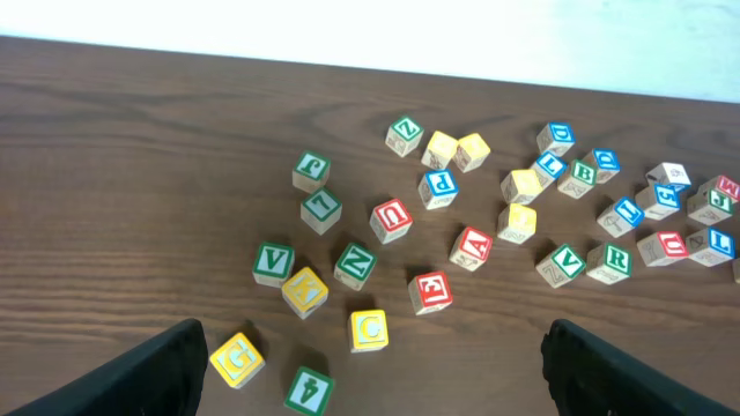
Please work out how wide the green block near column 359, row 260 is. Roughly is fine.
1 in

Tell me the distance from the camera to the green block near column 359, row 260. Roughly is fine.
14 in

